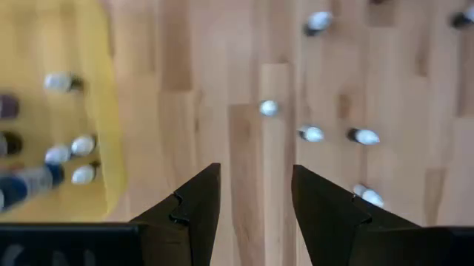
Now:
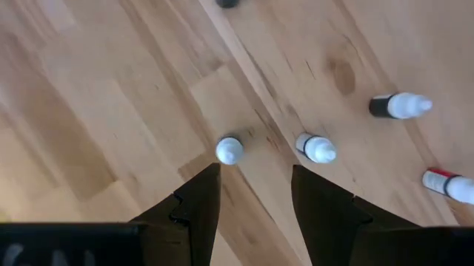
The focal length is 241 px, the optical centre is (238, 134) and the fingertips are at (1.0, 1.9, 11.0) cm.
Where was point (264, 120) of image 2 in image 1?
[290, 106]
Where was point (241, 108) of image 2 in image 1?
[282, 93]
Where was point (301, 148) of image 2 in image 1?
[303, 131]
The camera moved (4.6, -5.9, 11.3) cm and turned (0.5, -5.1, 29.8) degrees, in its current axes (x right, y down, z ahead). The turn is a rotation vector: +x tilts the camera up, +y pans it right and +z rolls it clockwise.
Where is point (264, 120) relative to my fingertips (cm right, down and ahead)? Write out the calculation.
Match in image 1: (290, 106)
Lens distortion: small
Corrected for the turn = (290, 106) rotated by (-0.5, 5.1, -29.8) degrees = (291, 79)
Disparity in y = 79 − 120 = -41 px
Pixels from centre = 79 − 134 = -55 px
Depth = (focal length × move down − pixels from centre × move ahead) / disparity = (241 × (-5.9) − (-55) × 11.3) / (-41) = (-1421.9 − (-621.5)) / (-41) = -800.4 / (-41) = 19.5 cm
Right of the camera = (x − centre x) × depth / focal length = (264 − 238) × 19.5 / 241 = 2.1 cm
Down from the camera = (y − centre y) × depth / focal length = (120 − 134) × 19.5 / 241 = -1.1 cm
From the fingertips = (right, down, depth) − fingertips = (2.1, -1.1, 19.5) − (1.0, 1.9, 11.0) = (1.1, -3.0, 8.5) cm
Between the fingers? no
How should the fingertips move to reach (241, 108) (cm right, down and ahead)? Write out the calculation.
Match in image 1: (282, 93)
Lens distortion: small
Corrected for the turn = (282, 93) rotated by (-0.5, 5.1, -29.8) degrees = (277, 72)
Disparity in x = 277 − 241 = 36 px
Pixels from centre = 277 − 238 = 39 px
Depth = (focal length × move right − pixels from centre × move ahead) / disparity = (241 × 4.6 − 39 × 11.3) / 36 = (1108.6 − 440.7) / 36 = 667.9 / 36 = 18.6 cm
Right of the camera = (x − centre x) × depth / focal length = (241 − 238) × 18.6 / 241 = 0.2 cm
Down from the camera = (y − centre y) × depth / focal length = (108 − 134) × 18.6 / 241 = -2.0 cm
From the fingertips = (right, down, depth) − fingertips = (0.2, -2.0, 18.6) − (1.0, 1.9, 11.0) = (-0.8, -3.9, 7.6) cm
Between the fingers? no
